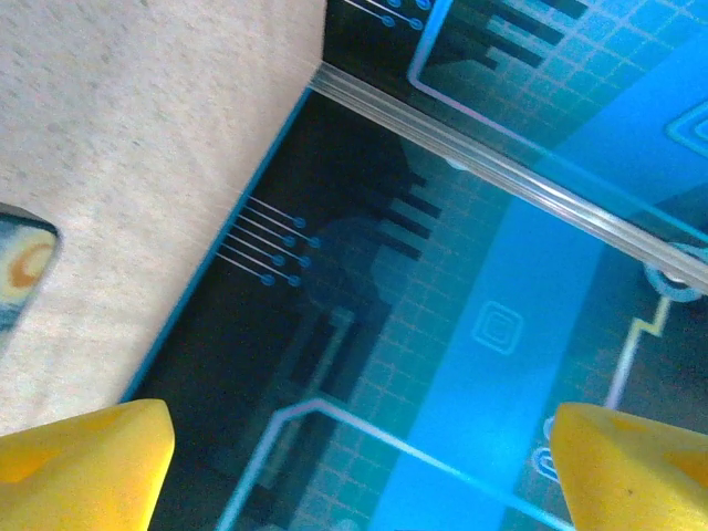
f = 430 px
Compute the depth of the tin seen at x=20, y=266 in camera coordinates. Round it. about 16 centimetres
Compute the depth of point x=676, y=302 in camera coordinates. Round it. about 78 centimetres
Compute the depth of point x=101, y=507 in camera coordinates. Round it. about 7 centimetres
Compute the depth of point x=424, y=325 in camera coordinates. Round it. about 72 centimetres
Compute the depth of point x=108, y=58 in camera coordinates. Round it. about 26 centimetres
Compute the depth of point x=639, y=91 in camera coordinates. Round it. about 52 centimetres
